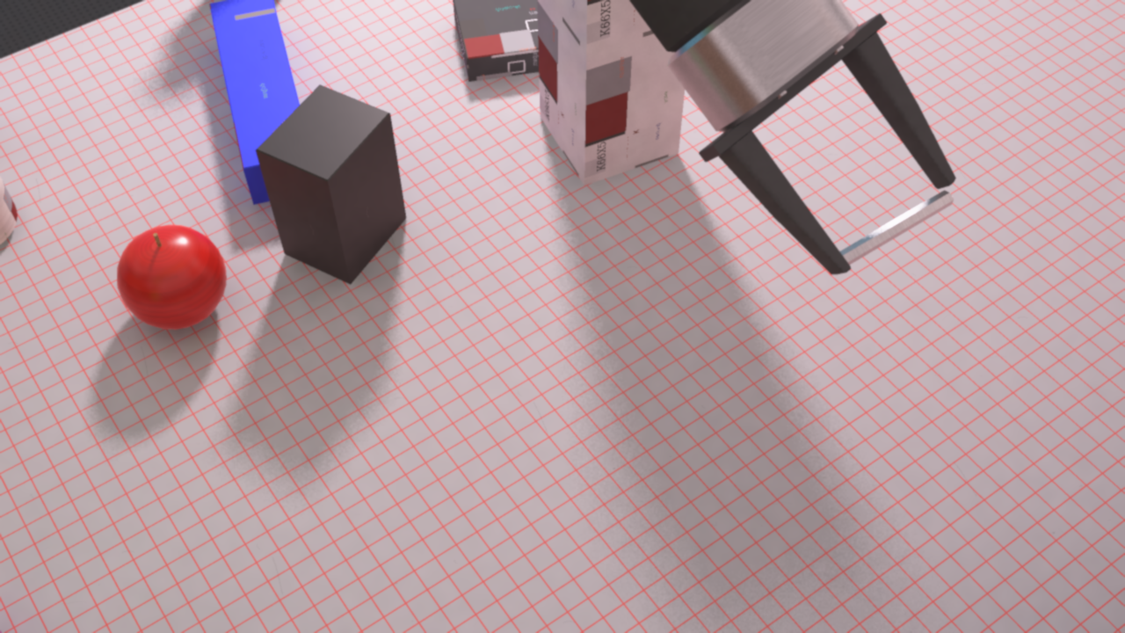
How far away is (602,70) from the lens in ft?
2.621

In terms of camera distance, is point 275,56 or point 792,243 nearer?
point 792,243

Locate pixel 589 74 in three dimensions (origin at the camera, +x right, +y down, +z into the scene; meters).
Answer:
(0.017, -0.152, 0.796)

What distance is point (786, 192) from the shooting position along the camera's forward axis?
56.0 cm

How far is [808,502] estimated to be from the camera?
72.8cm

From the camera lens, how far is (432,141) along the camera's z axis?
904 millimetres

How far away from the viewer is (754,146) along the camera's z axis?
21.94 inches

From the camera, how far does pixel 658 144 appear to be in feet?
2.880

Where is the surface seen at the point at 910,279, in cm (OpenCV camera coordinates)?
(22.8, -2.4, 82.6)

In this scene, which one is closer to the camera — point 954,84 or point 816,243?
point 816,243

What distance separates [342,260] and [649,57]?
0.235m

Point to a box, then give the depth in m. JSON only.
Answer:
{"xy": [333, 182], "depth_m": 0.753}

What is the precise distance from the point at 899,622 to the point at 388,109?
503 mm

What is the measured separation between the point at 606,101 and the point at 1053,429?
0.342 m

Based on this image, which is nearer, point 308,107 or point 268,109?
point 308,107

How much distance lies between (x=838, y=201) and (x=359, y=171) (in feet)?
1.073

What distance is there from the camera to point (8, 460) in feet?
2.450

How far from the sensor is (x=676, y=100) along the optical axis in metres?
0.851
